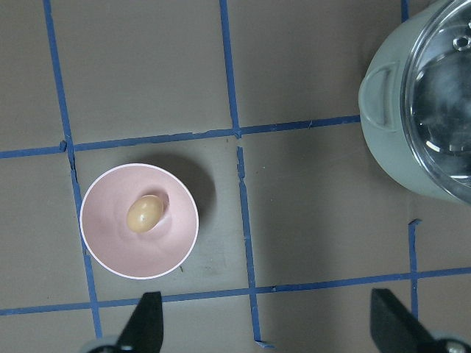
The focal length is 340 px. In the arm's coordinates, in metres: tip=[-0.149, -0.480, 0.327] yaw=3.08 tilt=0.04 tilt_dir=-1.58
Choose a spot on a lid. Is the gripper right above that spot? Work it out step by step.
Lid: at (436, 108)
Where the gripper would land: (248, 200)
Offset right in the picture ≈ 0.242 m
Offset up in the picture ≈ 0.119 m
Picture right, in the arm's axes = (cos(yaw), sin(yaw)) = (cos(3.08), sin(3.08)) = (-0.998, 0.062)
Picture up, in the arm's axes = (-sin(yaw), cos(yaw)) = (-0.062, -0.998)
Move = offset right * picture right + offset up * picture up = 0.242 * (-0.998, 0.062) + 0.119 * (-0.062, -0.998) = (-0.249, -0.104) m
New position = tip + move = (-0.149, -0.480) + (-0.249, -0.104) = (-0.398, -0.584) m
Distance to move = sqrt((-0.249)^2 + (-0.104)^2) = 0.270 m
Lined up (within 0.02 m)? 0.270 >= 0.02, so no
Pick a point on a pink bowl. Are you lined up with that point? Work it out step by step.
Pink bowl: at (148, 255)
Where the gripper would land: (248, 200)
Offset right in the picture ≈ -0.140 m
Offset up in the picture ≈ -0.069 m
Picture right, in the arm's axes = (cos(yaw), sin(yaw)) = (cos(3.08), sin(3.08)) = (-0.998, 0.062)
Picture up, in the arm's axes = (-sin(yaw), cos(yaw)) = (-0.062, -0.998)
Move = offset right * picture right + offset up * picture up = -0.140 * (-0.998, 0.062) + (-0.069) * (-0.062, -0.998) = (0.144, 0.060) m
New position = tip + move = (-0.149, -0.480) + (0.144, 0.060) = (-0.005, -0.420) m
Distance to move = sqrt(0.144^2 + 0.060^2) = 0.156 m
Lined up (within 0.02 m)? 0.156 >= 0.02, so no
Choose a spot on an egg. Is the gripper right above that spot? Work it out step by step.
Egg: at (146, 211)
Where the gripper would land: (248, 200)
Offset right in the picture ≈ -0.139 m
Offset up in the picture ≈ -0.008 m
Picture right, in the arm's axes = (cos(yaw), sin(yaw)) = (cos(3.08), sin(3.08)) = (-0.998, 0.062)
Picture up, in the arm's axes = (-sin(yaw), cos(yaw)) = (-0.062, -0.998)
Move = offset right * picture right + offset up * picture up = -0.139 * (-0.998, 0.062) + (-0.008) * (-0.062, -0.998) = (0.139, -0.001) m
New position = tip + move = (-0.149, -0.480) + (0.139, -0.001) = (-0.010, -0.481) m
Distance to move = sqrt(0.139^2 + (-0.001)^2) = 0.139 m
Lined up (within 0.02 m)? 0.139 >= 0.02, so no
